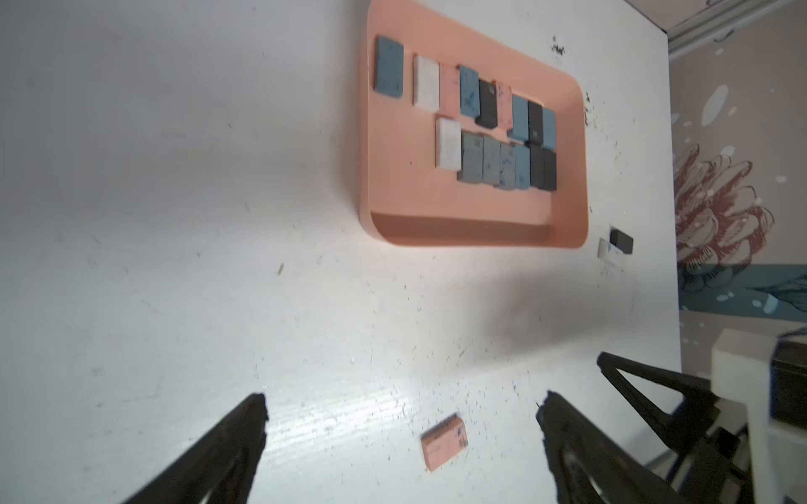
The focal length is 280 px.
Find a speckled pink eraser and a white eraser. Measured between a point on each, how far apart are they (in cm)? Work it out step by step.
Speckled pink eraser: pixel (444, 442), depth ≈ 26.1 cm
White eraser: pixel (427, 69), depth ≈ 26.9 cm
Gap across the image ≈ 32.7 cm
Depth gap = 26.9 - 26.1 = 0.8 cm
Total distance = √(gap across the image² + depth gap²) = √(32.7² + 0.8²) = 32.7 cm
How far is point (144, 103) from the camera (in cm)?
18.0
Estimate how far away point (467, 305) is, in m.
0.292
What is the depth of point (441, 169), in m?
0.282
